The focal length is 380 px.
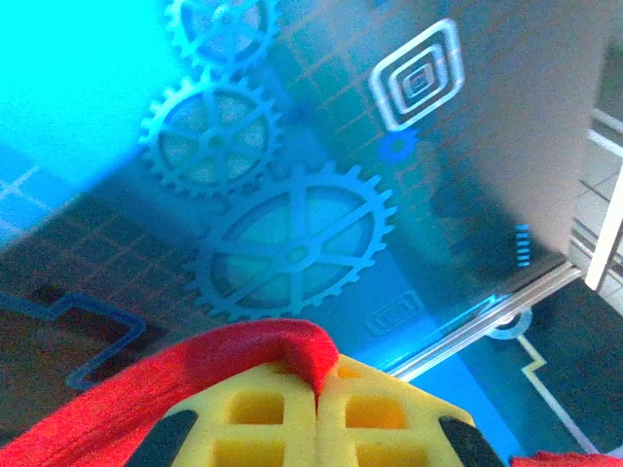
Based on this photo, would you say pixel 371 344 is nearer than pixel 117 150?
No

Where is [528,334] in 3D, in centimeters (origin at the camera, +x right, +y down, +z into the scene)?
(50.5, 23.6, 87.5)

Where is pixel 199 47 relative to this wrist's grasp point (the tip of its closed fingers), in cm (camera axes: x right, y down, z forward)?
(-8.5, -17.2, 18.6)

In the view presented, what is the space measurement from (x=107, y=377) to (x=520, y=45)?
648mm

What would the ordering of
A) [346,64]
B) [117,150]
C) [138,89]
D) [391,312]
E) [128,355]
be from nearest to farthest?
1. [138,89]
2. [117,150]
3. [346,64]
4. [128,355]
5. [391,312]

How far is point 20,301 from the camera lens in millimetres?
375

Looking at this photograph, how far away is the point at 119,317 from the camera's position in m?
0.45

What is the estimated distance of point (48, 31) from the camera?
0.784ft

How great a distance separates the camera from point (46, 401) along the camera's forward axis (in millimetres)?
502

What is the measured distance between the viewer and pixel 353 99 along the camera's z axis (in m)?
0.36

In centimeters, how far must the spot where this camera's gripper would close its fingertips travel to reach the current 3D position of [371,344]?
74.5

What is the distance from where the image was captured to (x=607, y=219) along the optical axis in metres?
2.56

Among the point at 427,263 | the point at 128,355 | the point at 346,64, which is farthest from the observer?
the point at 427,263

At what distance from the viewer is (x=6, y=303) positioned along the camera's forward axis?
370mm

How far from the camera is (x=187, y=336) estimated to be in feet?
1.74

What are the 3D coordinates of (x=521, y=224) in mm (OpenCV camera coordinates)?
(377, -16, 676)

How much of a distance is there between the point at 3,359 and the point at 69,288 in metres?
0.13

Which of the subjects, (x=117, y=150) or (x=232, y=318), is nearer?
(x=117, y=150)

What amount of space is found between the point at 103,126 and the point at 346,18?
0.21 metres

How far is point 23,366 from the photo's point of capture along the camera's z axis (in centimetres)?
44.0

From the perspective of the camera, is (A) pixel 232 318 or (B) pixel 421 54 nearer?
(B) pixel 421 54

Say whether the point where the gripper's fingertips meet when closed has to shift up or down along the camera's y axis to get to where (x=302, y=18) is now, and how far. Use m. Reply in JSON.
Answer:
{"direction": "up", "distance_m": 0.201}

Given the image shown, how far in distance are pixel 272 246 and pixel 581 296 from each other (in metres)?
0.78

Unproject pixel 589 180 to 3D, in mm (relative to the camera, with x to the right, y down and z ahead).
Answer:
(2536, -479, 3419)

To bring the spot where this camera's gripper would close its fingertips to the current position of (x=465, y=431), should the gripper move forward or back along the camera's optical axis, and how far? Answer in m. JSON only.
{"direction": "back", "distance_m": 0.035}

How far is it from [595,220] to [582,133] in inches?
141.62

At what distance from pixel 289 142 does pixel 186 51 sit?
0.411 ft
